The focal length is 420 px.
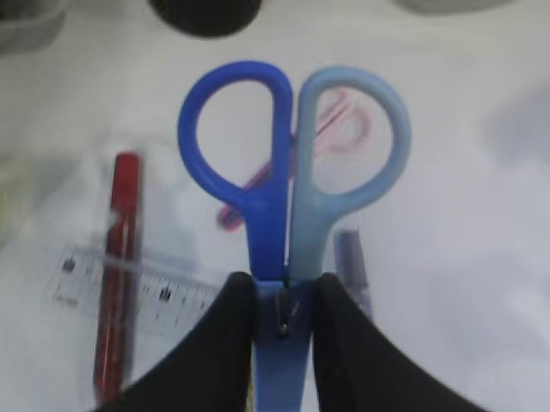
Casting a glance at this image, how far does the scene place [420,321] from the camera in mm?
256

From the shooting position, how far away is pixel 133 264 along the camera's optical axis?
23.7 cm

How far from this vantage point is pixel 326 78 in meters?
0.09

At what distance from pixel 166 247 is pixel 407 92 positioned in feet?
0.65

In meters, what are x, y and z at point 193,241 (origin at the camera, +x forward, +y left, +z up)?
(0.248, 0.048, -0.029)

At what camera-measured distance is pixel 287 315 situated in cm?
11.2

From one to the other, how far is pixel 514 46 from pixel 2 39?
0.35 metres

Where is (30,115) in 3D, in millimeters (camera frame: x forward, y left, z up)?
(255, 147, 46)

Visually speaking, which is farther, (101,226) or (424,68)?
(424,68)

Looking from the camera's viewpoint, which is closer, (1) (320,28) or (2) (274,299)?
(2) (274,299)

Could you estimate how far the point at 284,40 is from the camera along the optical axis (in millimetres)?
302

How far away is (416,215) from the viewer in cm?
27.7

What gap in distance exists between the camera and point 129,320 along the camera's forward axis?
0.748 ft

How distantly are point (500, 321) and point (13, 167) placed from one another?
305 mm

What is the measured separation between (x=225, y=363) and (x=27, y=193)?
0.21 m

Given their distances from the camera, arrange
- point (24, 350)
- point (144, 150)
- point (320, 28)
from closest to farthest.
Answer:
point (24, 350) < point (144, 150) < point (320, 28)

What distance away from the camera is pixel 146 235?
0.803 feet

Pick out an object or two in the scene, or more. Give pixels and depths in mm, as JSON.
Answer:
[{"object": "blue scissors", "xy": [288, 185], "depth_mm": 101}]
